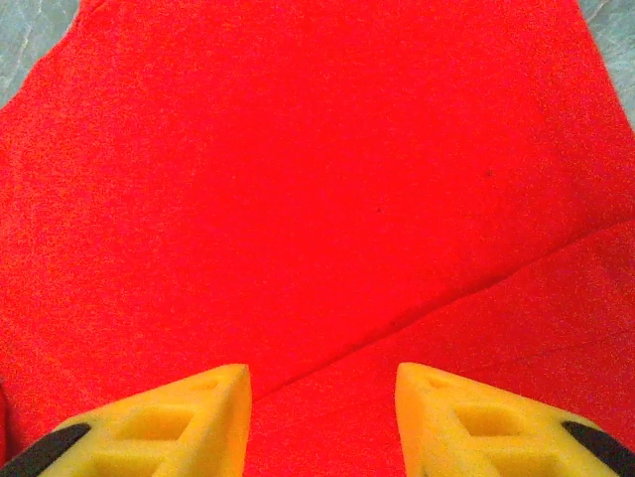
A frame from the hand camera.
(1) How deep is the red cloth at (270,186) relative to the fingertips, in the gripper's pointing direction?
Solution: About 0.094 metres.
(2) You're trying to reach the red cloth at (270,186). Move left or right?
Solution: Left.
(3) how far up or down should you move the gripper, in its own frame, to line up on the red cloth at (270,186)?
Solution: 0.017 metres up.
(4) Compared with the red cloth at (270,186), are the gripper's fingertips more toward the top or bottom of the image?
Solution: Bottom.
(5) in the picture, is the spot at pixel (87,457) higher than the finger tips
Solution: No.
